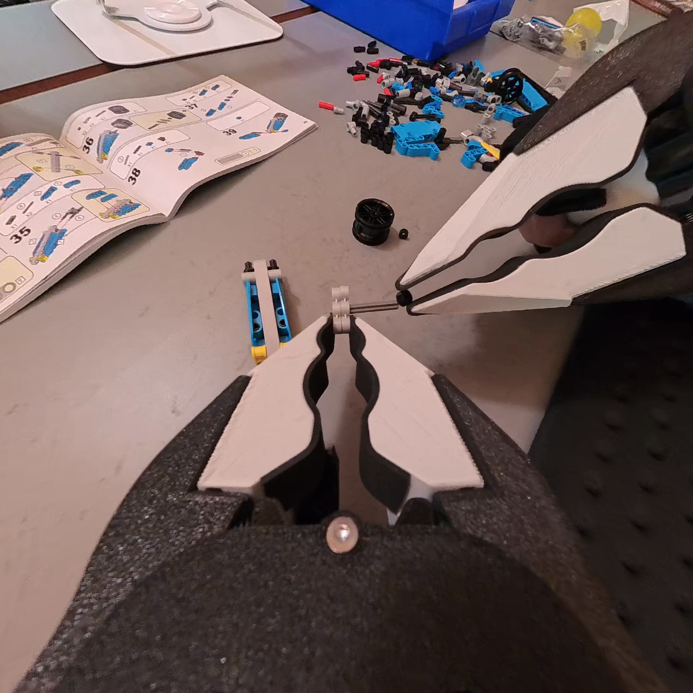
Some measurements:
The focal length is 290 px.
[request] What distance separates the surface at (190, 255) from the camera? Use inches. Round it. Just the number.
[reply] 8
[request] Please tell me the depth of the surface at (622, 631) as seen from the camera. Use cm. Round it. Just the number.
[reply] 12
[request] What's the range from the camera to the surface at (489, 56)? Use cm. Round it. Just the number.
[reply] 44
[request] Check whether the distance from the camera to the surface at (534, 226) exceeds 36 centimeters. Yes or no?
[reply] no
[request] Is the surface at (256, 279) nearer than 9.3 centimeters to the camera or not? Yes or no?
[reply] no
